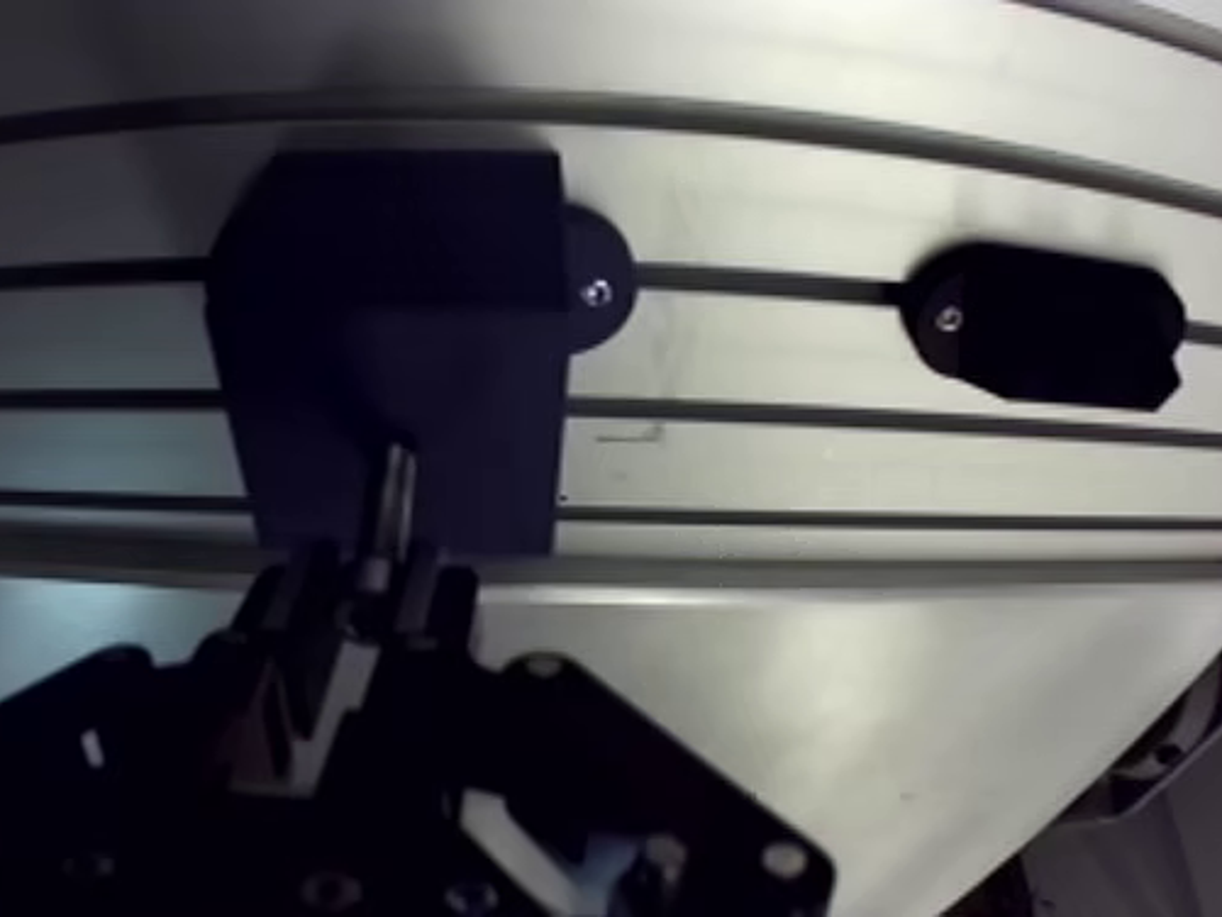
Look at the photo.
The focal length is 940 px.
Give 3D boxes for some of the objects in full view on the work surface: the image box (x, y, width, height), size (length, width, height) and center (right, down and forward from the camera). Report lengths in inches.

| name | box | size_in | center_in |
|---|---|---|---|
| black plastic bracket | [898, 241, 287, 169] | [3.9, 1.4, 1.5] | [5.3, -1.6, 9.9] |

